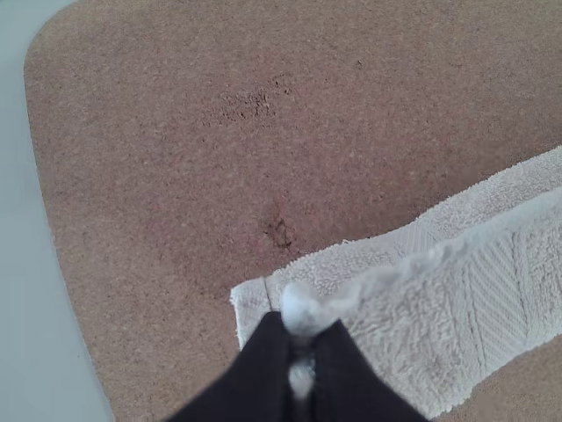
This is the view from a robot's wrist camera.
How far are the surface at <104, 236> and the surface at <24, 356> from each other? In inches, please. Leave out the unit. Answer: 3.6
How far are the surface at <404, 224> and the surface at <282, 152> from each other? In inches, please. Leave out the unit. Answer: 2.8
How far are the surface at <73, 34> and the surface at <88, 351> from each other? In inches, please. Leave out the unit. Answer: 7.4
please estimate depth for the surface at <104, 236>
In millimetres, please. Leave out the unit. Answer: 234
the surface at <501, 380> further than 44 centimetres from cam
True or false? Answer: False
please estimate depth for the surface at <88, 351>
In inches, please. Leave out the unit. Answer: 9.0
